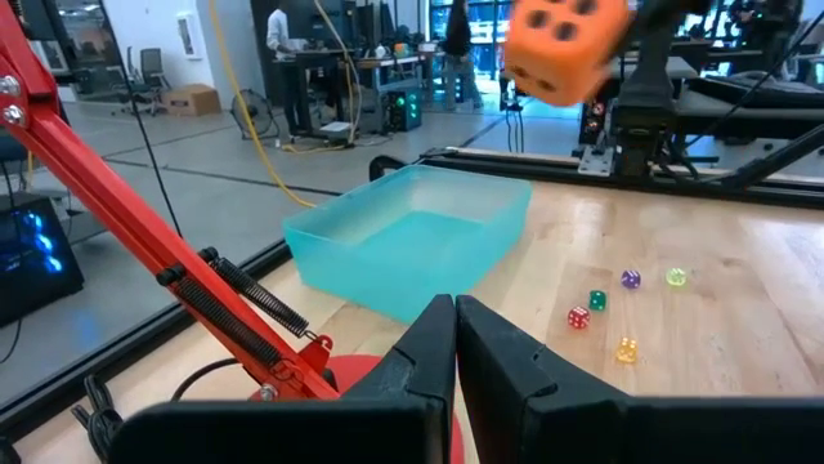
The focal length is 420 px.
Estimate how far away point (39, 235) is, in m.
1.89
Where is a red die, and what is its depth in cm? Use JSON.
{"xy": [580, 313], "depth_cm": 36.1}
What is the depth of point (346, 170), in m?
3.58
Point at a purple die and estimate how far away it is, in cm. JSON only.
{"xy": [631, 277], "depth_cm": 41.3}
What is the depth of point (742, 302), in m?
0.39
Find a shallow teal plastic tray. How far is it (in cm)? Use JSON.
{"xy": [399, 244], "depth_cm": 52.1}
